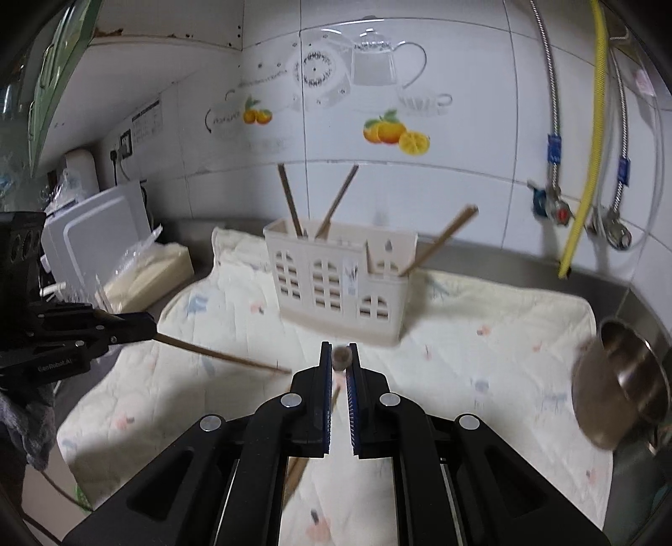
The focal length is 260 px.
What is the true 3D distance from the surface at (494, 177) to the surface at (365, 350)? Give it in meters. Around 0.312 m, point to point.
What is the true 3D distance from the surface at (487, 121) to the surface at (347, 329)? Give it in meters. Around 0.360 m, point to point.
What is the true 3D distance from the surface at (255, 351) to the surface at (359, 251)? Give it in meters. Around 0.197 m, point to point.
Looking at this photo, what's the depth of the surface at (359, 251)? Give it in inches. About 10.9 in.
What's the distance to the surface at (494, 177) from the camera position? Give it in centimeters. Its depth is about 29.9 cm.
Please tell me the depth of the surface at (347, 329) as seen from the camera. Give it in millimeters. The surface at (347, 329) sits about 346 mm away.
